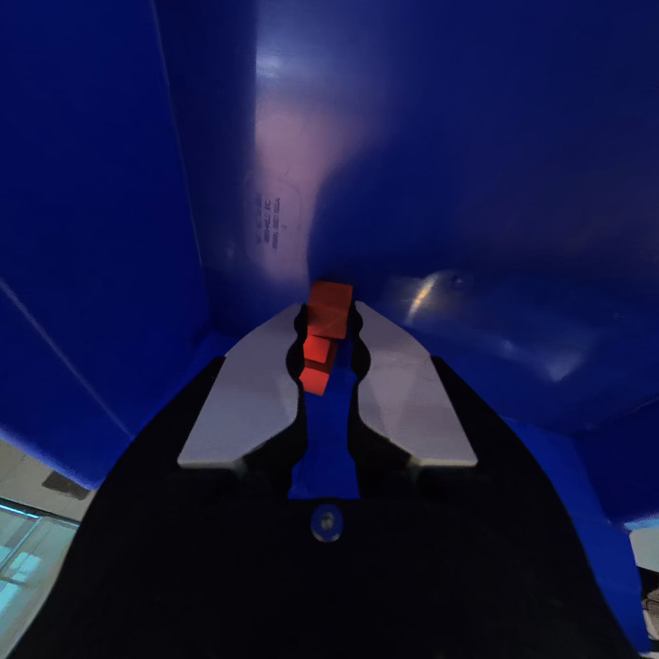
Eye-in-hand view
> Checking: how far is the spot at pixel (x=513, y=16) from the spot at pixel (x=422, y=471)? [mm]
Roughly 118 mm.
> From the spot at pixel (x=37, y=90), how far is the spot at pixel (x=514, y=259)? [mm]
approx 159 mm
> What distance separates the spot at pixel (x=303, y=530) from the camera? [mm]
The depth is 48 mm.
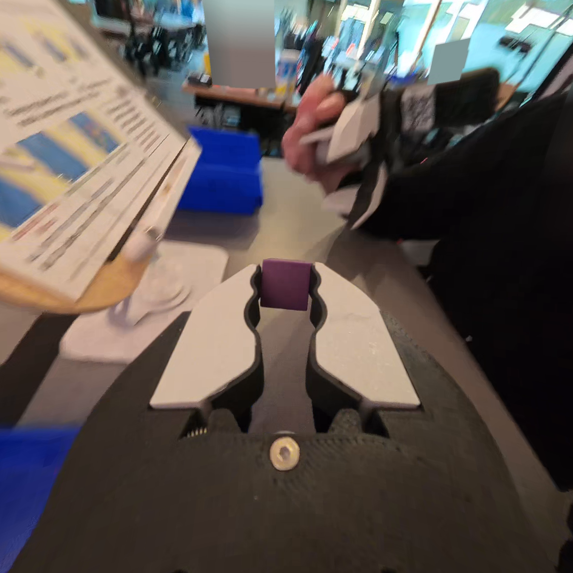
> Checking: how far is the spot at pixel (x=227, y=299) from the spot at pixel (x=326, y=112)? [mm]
Roughly 201 mm.
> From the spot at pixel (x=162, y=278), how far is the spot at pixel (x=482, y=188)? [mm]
approx 525 mm
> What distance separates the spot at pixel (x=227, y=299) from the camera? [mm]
The depth is 98 mm.
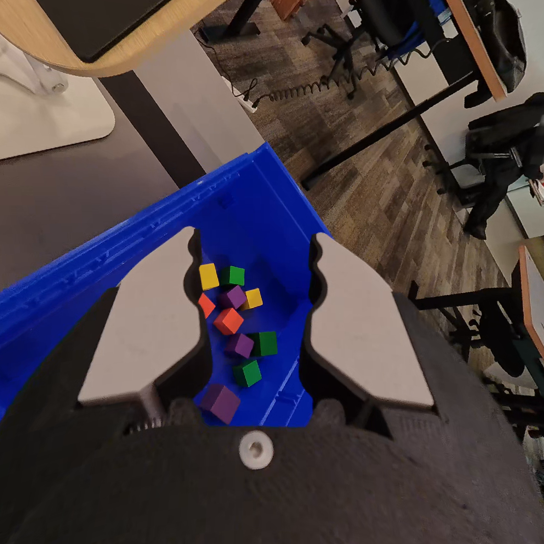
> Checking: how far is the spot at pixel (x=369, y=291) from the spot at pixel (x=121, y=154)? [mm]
Roughly 299 mm.
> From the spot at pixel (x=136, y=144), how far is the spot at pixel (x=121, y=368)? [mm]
approx 305 mm
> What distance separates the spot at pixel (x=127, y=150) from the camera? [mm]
The depth is 289 mm.
